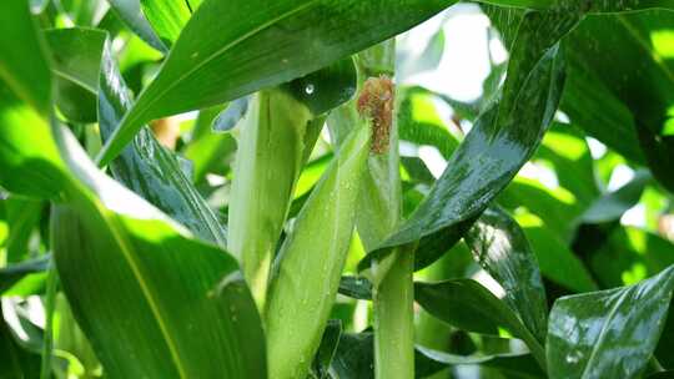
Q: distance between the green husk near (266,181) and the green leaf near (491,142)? About 19.8cm.
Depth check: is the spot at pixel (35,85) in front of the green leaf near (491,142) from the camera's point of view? Yes.
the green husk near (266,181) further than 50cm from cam Yes.
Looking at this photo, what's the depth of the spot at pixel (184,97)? About 101.9cm.
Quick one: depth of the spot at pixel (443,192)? About 118.9cm.
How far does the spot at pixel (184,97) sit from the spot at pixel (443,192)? About 24.5cm.
